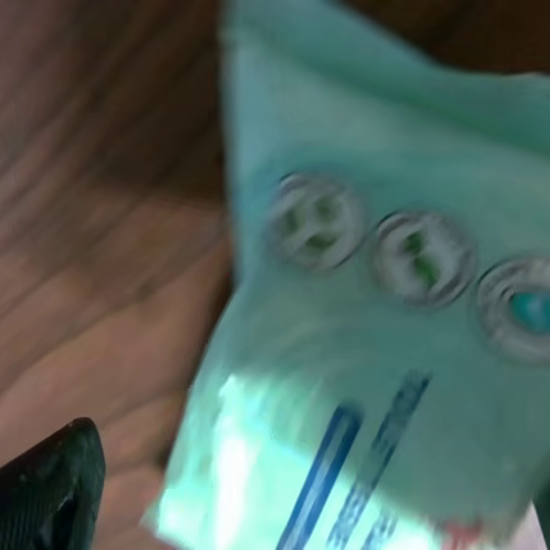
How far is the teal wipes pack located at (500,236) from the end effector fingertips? 54 millimetres
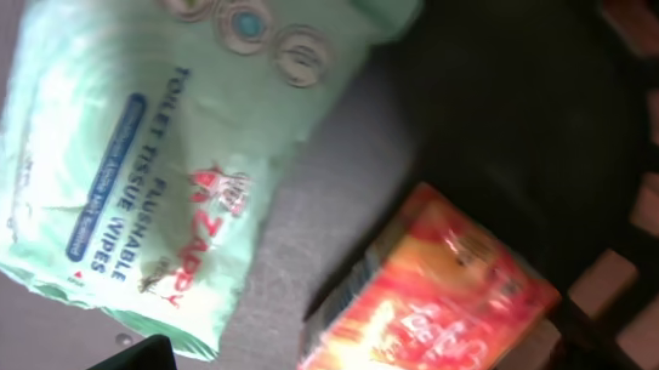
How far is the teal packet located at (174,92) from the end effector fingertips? 82 millimetres
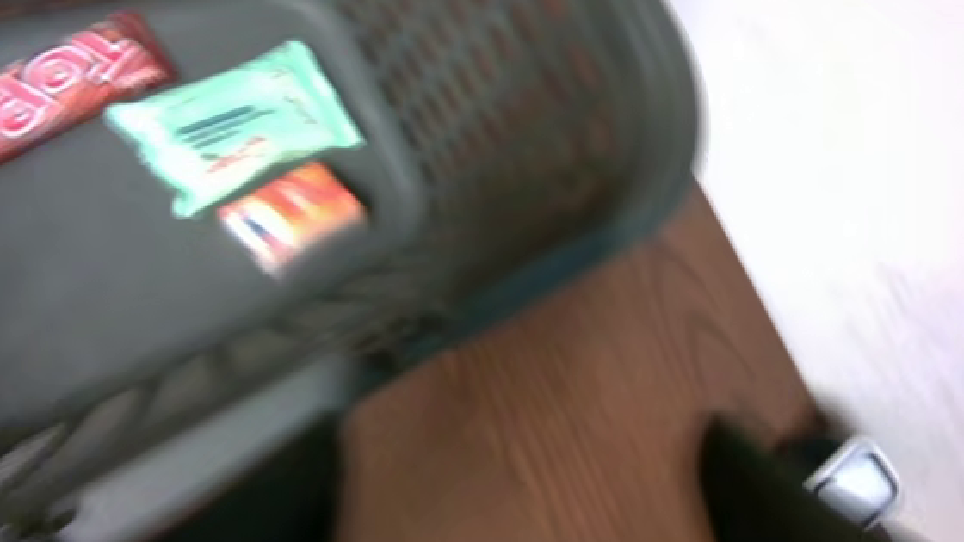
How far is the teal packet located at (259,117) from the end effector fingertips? 351 millimetres
